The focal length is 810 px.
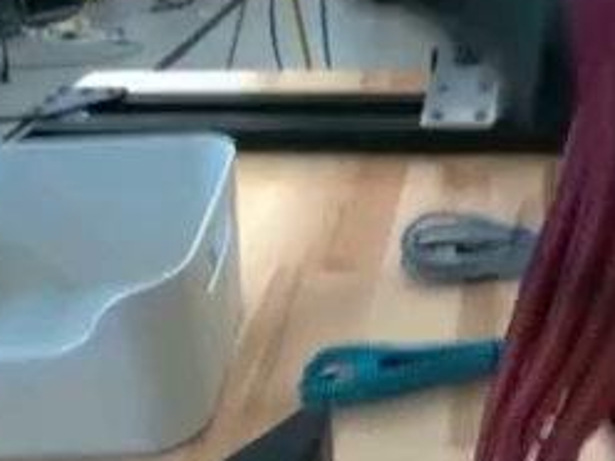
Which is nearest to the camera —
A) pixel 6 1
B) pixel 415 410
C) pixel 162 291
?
pixel 162 291

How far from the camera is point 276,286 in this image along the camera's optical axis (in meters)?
0.41

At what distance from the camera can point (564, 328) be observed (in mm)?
91

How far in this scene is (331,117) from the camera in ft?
1.86

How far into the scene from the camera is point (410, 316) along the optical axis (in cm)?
38.0

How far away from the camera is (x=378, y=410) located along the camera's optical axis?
1.063 feet

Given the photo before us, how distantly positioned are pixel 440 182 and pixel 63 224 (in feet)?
0.73

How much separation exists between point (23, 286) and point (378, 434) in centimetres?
21.2

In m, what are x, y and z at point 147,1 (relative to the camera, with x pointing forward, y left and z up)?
(4.189, 0.770, 1.123)

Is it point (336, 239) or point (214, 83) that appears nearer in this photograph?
point (336, 239)

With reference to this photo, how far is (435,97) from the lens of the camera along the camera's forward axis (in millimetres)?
559

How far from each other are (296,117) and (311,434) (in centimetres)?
48.6

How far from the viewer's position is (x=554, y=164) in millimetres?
503

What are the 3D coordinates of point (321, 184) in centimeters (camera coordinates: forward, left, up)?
(51.1, -1.0, 2.8)

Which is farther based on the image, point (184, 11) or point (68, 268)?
point (184, 11)

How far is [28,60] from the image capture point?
363.2 centimetres

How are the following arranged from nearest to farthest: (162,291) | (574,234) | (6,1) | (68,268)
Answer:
(574,234), (162,291), (68,268), (6,1)

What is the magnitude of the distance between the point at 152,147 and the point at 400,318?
0.457 feet

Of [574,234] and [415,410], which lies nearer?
[574,234]

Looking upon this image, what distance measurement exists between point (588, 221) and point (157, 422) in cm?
25.2

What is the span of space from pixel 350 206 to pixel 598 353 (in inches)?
15.38

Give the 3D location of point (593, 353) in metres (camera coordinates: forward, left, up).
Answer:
(0.091, -0.034, -0.014)

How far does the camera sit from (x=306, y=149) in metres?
0.56
